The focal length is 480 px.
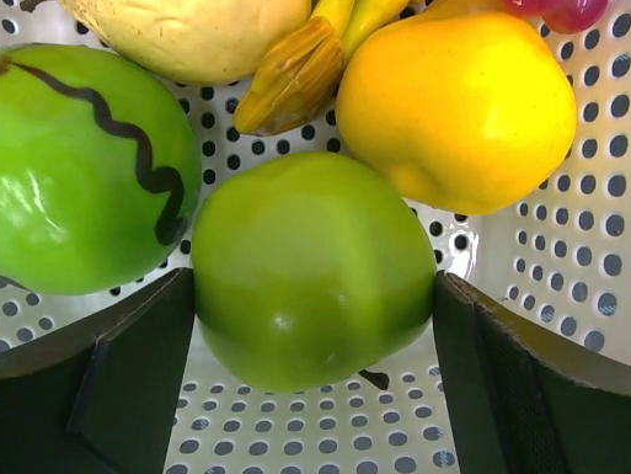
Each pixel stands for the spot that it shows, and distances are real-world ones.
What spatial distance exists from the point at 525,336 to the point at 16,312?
17.9cm

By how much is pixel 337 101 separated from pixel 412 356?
0.111 m

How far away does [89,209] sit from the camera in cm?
13.2

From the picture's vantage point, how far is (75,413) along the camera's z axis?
77mm

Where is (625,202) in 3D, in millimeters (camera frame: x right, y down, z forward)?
(87, -10, 132)

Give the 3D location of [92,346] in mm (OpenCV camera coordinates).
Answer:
(-39, 19, 86)

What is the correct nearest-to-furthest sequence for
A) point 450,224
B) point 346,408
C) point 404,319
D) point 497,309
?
point 497,309 → point 404,319 → point 346,408 → point 450,224

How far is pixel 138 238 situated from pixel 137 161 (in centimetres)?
2.2

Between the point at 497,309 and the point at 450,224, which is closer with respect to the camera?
the point at 497,309

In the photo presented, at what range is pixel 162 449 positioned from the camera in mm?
119

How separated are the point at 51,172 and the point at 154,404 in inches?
2.60

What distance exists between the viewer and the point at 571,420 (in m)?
0.067

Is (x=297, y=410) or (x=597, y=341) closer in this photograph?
(x=597, y=341)

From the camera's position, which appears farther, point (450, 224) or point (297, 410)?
point (450, 224)

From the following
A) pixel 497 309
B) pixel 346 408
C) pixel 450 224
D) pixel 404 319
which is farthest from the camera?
pixel 450 224

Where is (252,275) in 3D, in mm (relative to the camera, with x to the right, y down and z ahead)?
(-16, 10, 124)

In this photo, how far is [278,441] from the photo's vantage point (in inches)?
6.32

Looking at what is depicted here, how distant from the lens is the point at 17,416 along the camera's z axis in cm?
6.2

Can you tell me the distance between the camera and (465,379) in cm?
11.4

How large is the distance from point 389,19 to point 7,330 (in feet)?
0.571

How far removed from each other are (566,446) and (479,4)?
127 mm

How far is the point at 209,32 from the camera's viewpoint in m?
0.144

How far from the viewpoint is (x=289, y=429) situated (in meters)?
0.167
